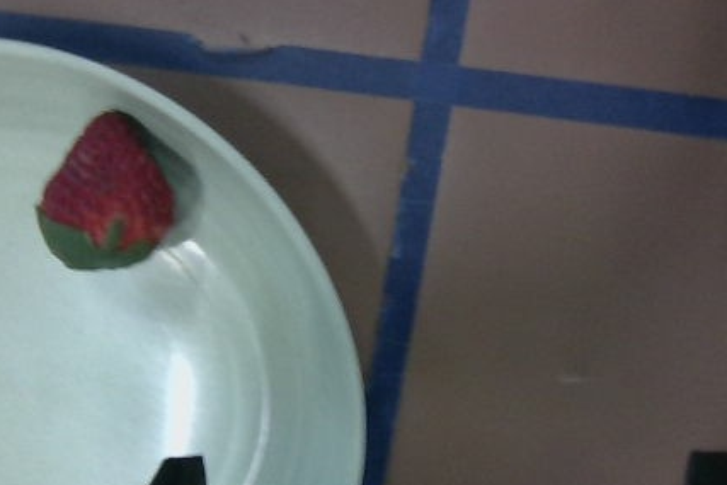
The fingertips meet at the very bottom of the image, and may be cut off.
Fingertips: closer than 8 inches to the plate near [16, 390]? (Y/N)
Y

